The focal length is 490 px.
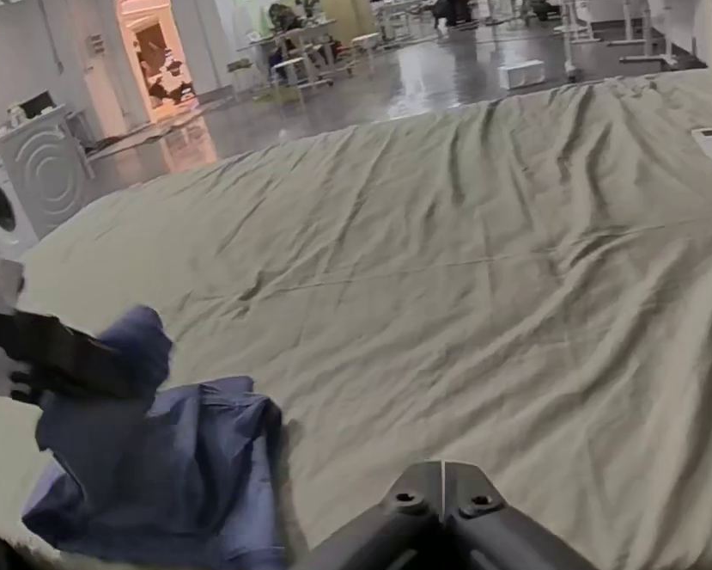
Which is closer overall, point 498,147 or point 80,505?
point 80,505

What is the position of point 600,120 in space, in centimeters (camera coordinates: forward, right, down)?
(81.1, 46.0, -31.5)

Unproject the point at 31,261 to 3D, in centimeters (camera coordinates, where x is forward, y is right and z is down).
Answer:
(115.0, -88.4, -5.0)

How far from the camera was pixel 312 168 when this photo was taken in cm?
101.3

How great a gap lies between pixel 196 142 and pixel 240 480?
5241mm

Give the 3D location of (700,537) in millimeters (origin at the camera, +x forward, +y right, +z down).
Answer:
(214, 196, 156)

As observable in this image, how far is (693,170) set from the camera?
1.826 feet

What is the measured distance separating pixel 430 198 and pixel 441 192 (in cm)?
2.0

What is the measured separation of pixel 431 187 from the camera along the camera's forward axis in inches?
29.45

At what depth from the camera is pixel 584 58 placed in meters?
3.65

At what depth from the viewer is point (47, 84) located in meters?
6.73

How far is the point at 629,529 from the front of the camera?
24.0 centimetres

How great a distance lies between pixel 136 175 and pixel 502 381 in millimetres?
4975

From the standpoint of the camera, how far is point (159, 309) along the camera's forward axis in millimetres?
666

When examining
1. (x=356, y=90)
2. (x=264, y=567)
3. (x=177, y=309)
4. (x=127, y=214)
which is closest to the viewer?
(x=264, y=567)

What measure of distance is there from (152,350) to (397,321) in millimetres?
234

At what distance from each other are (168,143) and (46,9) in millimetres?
3997

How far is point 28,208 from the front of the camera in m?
2.47

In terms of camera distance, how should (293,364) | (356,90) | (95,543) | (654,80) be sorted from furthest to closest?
(356,90) > (654,80) > (293,364) > (95,543)

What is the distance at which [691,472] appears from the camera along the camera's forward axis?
0.25m

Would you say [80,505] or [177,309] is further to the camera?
[177,309]

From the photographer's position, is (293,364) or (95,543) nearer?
(95,543)

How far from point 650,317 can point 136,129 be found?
8.32 meters
